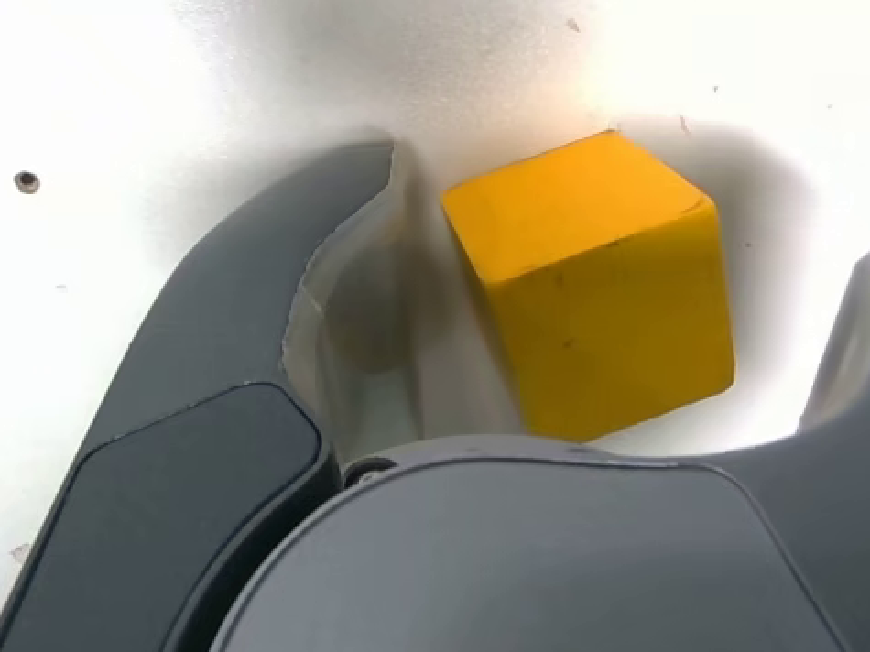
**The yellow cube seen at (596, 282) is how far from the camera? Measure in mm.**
119mm

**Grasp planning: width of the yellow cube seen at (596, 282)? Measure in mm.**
41mm

